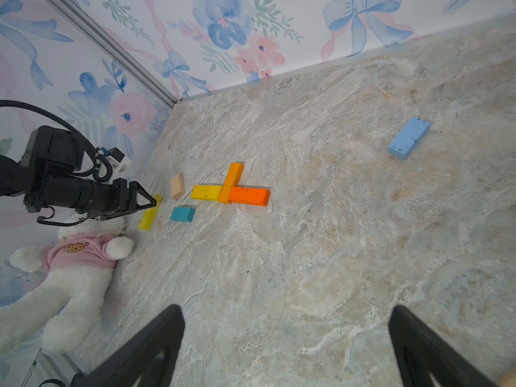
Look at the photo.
From the camera's viewpoint, on which side of the deep orange block at x=255, y=196 is the light blue block at x=414, y=131 not located: left or right?

Left

With sorted(objs, key=lambda o: o.x), would the light blue block at x=414, y=131 appear after or before a detection at the image's centre column?

After

